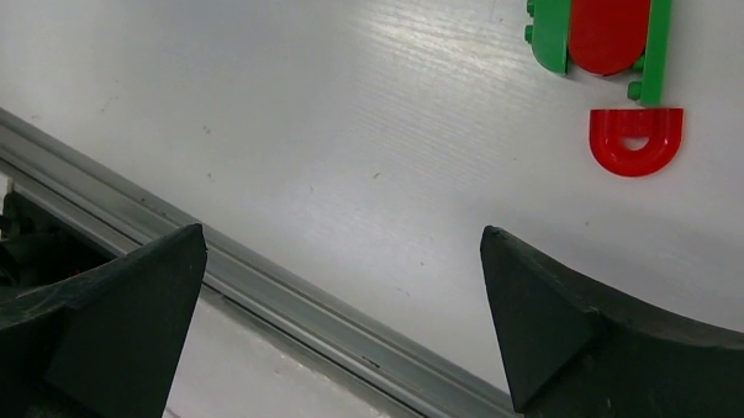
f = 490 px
1. If the camera wanted to lean toward the green lego at <550, 5>, which way would it lean, right or left?
[a] left
[b] right
[b] right
2. Tapping the green lego at <550, 5> on its left edge sends it which way, toward the centre or away from the centre of the image?
[a] toward the centre
[b] away from the centre
[b] away from the centre
